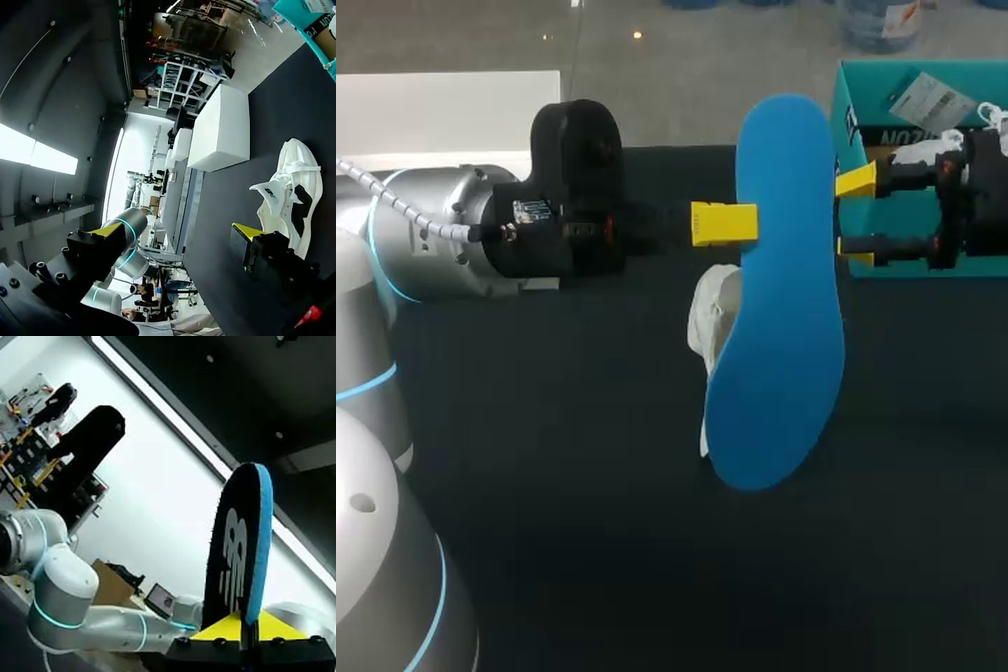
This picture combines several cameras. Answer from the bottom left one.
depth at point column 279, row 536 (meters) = 3.40
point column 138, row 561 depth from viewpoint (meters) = 3.13
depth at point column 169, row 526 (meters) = 3.25
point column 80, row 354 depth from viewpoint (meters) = 3.20
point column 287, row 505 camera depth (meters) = 3.12
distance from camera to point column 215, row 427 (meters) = 3.09
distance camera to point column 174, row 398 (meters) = 2.99
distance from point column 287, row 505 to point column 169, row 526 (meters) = 1.50
